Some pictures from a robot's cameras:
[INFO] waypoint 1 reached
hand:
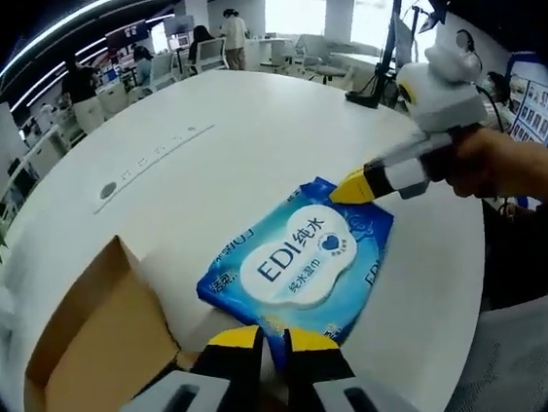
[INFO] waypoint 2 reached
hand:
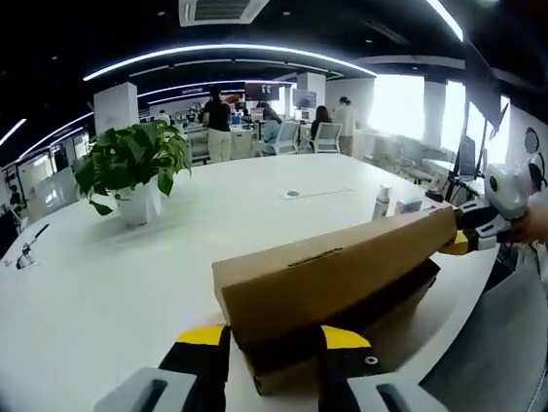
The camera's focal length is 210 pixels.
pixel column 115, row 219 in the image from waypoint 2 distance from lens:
546 mm
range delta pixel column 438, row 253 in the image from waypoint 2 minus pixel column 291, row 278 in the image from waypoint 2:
275 mm
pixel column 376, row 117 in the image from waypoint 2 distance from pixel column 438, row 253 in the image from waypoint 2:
5046 mm
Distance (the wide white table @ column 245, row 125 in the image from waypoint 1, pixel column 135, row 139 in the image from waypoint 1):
279 mm
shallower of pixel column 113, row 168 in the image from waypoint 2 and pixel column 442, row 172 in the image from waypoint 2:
pixel column 113, row 168 in the image from waypoint 2
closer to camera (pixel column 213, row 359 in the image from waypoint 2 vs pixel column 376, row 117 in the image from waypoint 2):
pixel column 213, row 359 in the image from waypoint 2
